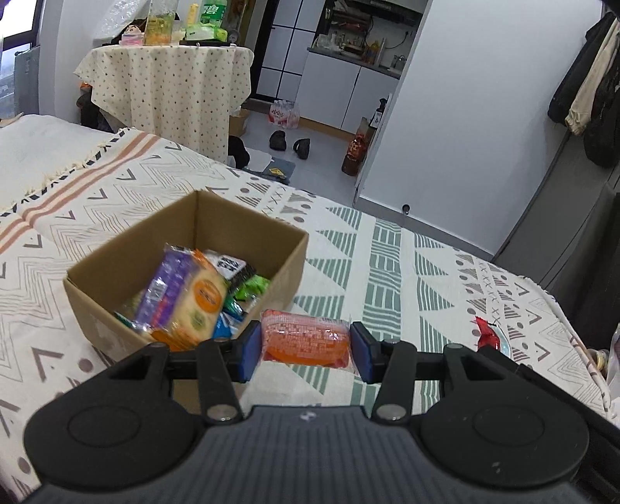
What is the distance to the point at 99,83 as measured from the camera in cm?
51.8

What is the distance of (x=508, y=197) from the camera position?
4.074 feet

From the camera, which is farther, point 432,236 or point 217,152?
point 432,236

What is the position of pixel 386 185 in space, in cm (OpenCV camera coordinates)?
(41.5, -38.4, 143.4)

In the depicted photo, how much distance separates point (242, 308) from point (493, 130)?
1.420 meters

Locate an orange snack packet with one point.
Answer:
[305, 342]

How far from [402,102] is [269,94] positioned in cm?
213.1

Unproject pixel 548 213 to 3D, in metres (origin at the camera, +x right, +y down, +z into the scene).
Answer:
(1.192, -0.223, 1.038)

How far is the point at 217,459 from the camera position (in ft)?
0.144

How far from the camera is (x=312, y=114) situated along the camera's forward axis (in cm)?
239.5

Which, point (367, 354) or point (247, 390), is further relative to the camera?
point (247, 390)

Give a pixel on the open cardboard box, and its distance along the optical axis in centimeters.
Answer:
(289, 268), 25.9 centimeters

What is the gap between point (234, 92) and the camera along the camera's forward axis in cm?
77.8

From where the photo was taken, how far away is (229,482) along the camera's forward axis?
0.039 meters

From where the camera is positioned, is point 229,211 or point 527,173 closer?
point 229,211

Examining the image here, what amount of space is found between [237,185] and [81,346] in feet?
1.330

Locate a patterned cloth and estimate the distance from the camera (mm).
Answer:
(388, 264), 462 mm

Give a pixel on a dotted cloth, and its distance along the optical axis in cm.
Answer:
[167, 89], 60.6 cm

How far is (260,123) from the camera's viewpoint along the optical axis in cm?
222.6

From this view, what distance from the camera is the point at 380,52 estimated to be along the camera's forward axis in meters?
2.197

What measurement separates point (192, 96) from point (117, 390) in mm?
800
